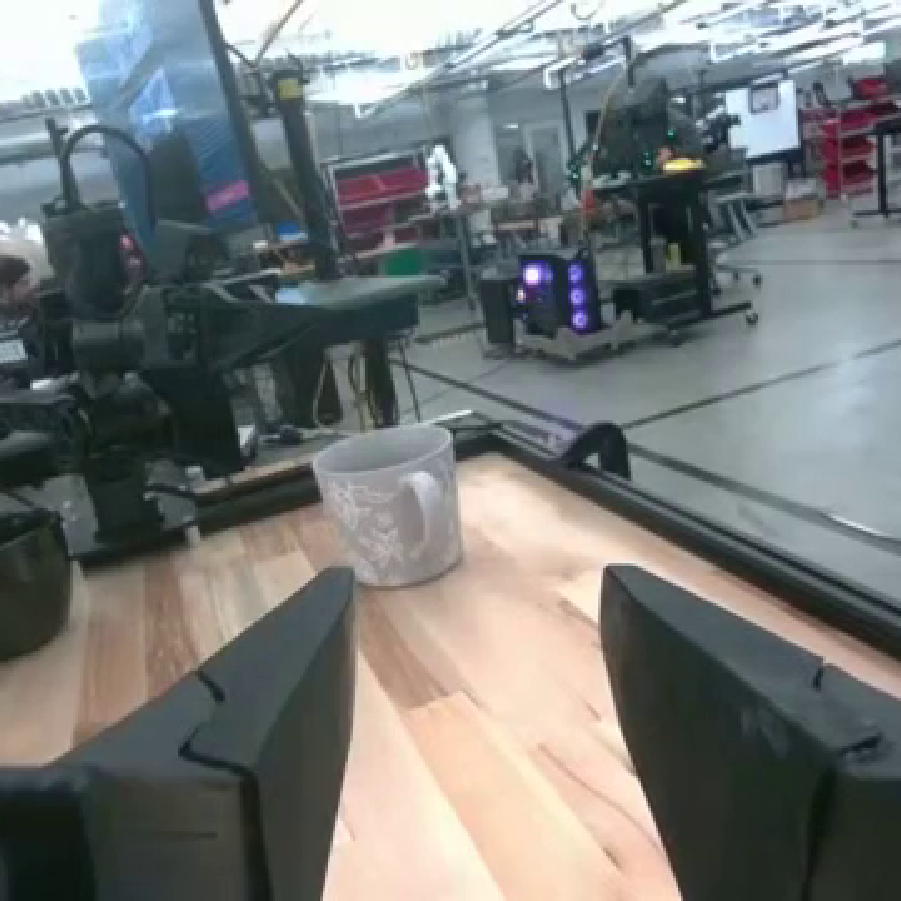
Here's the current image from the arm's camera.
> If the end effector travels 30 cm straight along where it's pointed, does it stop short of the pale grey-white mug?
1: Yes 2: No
1
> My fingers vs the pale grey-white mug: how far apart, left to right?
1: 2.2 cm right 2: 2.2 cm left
2
